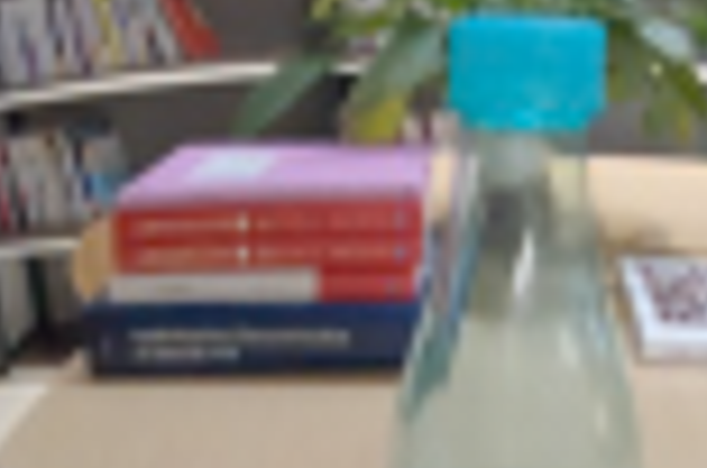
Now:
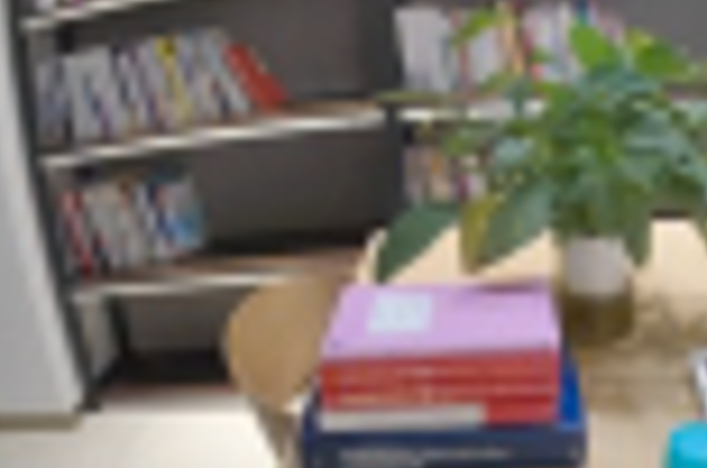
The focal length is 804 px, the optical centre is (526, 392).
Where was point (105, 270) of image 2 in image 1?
[23, 225]
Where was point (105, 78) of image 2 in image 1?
[39, 21]
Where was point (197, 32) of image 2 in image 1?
out of view
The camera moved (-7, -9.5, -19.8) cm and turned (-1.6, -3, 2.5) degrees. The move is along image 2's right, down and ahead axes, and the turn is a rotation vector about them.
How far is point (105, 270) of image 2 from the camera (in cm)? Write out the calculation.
Match in image 1: (23, 225)
Lens distortion: too large to triangulate
Depth by eye ≈ 221.3 cm
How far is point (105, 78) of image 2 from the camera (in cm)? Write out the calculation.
Match in image 1: (39, 21)
Lens distortion: too large to triangulate
Depth by eye ≈ 188.7 cm
